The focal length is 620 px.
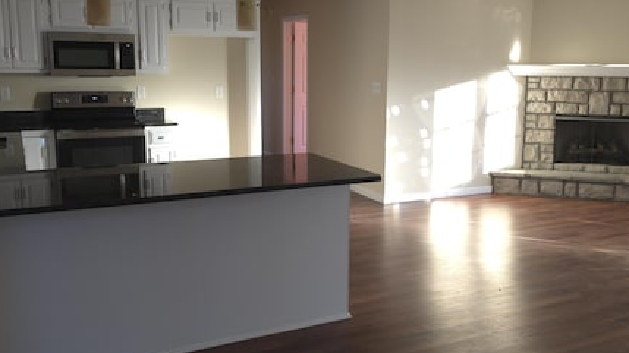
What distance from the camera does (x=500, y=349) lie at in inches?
126

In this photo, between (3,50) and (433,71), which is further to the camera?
(433,71)

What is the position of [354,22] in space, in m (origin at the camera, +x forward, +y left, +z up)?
(6.69, -0.43, 1.68)

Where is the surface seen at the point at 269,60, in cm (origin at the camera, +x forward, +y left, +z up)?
(898, 65, 167)

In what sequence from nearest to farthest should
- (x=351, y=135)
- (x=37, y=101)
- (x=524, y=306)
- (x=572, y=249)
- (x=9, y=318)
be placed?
(x=9, y=318), (x=524, y=306), (x=572, y=249), (x=37, y=101), (x=351, y=135)

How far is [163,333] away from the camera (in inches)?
124

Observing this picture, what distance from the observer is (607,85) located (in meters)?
6.58

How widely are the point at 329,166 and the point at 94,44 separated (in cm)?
307

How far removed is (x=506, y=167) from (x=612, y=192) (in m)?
1.14

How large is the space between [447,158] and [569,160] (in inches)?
60.5

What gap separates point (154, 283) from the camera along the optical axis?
308 cm

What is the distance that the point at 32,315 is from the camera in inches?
114

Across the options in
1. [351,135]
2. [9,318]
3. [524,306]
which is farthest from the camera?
[351,135]

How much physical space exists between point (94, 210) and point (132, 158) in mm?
2360

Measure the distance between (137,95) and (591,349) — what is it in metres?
4.59

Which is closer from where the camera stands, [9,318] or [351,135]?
[9,318]

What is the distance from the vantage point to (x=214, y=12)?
234 inches

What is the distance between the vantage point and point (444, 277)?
4.22m

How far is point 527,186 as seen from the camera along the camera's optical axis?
22.1 ft

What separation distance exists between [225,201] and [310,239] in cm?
53

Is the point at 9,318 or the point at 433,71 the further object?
the point at 433,71

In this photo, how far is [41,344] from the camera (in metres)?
2.93

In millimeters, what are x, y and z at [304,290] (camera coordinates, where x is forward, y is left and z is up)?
(3426, 52, -619)
